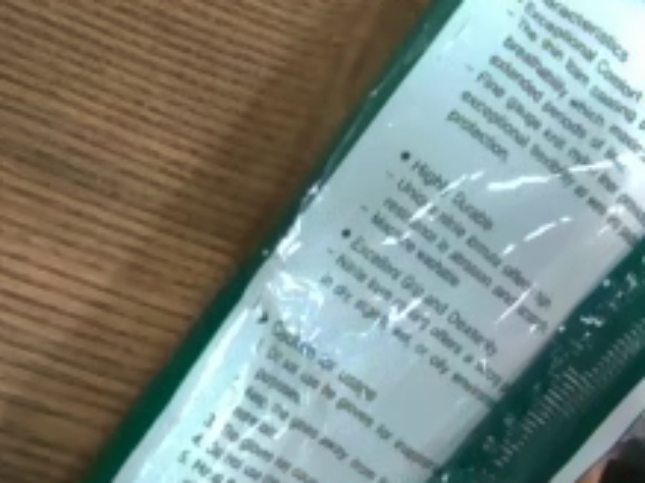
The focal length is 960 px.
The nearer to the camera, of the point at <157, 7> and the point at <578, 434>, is the point at <157, 7>.
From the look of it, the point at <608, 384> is 178mm from the camera.
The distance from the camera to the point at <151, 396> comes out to 163mm.
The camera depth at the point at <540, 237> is 167mm.
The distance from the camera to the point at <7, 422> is 160mm.
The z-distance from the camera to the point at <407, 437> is 167mm.
